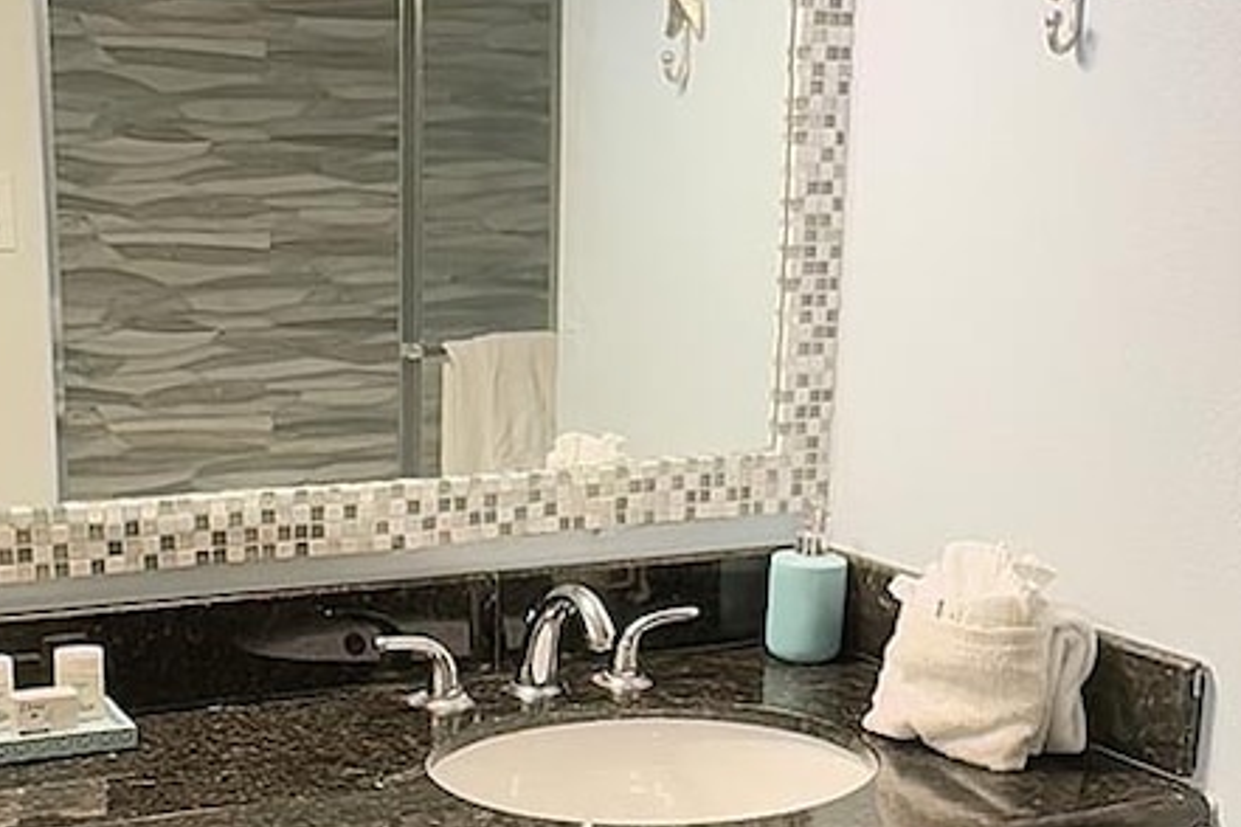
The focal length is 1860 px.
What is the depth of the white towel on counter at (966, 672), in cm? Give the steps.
Endpoints: (883, 658), (1097, 658)
Real size ≈ 19.1 cm
Apparent size = 1097 - 883 = 214 px
Depth = focal length * real size / apparent size = 1860 * 19.1 / 214 = 166.0 cm
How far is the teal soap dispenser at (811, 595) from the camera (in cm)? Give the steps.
Endpoints: (810, 538), (803, 668)
Real size ≈ 13.8 cm
Apparent size = sqrt((810 - 803)^2 + (668 - 538)^2) = 130 px
Depth = focal length * real size / apparent size = 1860 * 13.8 / 130 = 197.4 cm
